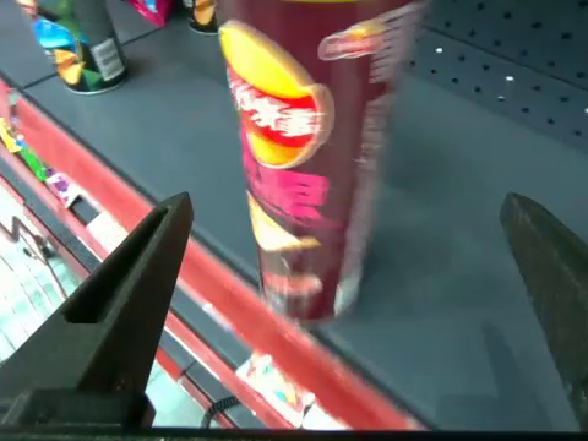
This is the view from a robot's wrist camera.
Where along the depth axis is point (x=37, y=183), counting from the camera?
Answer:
It's about 853mm away.
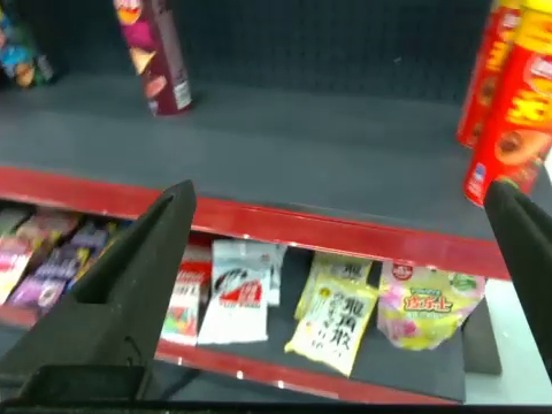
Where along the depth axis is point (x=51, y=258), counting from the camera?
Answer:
It's about 958mm away.
